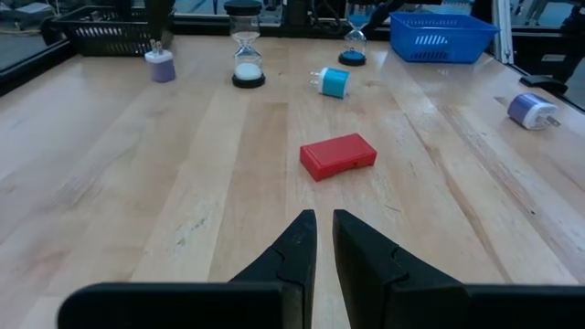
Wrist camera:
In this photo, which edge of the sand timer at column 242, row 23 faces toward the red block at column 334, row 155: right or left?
right
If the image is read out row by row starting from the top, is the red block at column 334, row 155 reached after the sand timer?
yes
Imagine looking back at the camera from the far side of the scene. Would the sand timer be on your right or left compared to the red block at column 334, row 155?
right
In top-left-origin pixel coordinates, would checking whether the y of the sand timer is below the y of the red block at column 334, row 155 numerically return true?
yes
